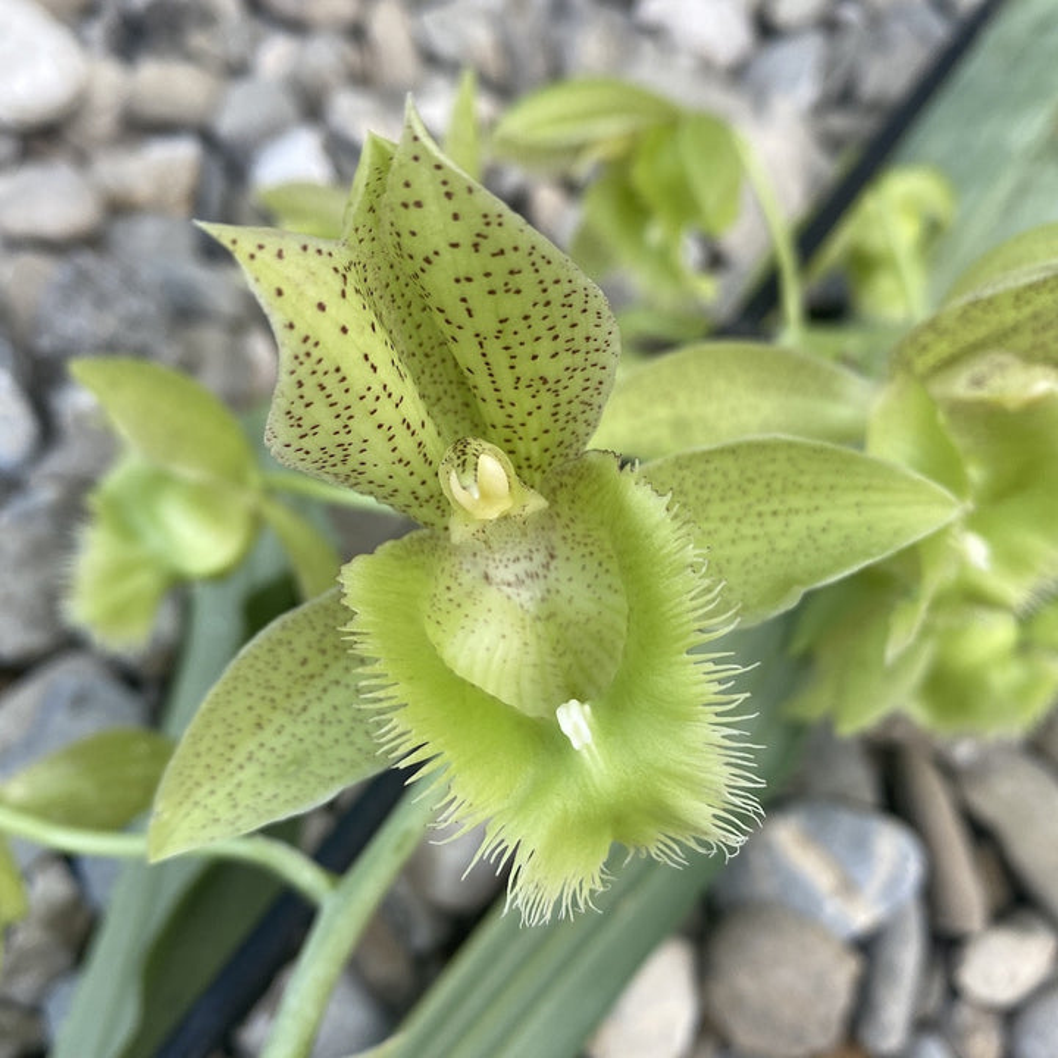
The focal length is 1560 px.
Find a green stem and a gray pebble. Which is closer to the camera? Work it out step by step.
Green stem: pixel (344, 927), depth ≈ 15.2 cm
Gray pebble: pixel (828, 866), depth ≈ 22.9 cm
Comparison: 15.2 < 22.9
Closer to the camera: green stem
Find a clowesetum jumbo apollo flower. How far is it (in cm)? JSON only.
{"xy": [525, 542], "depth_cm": 14.3}
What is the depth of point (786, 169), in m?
0.30
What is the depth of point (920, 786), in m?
0.24
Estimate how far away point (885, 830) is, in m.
0.23
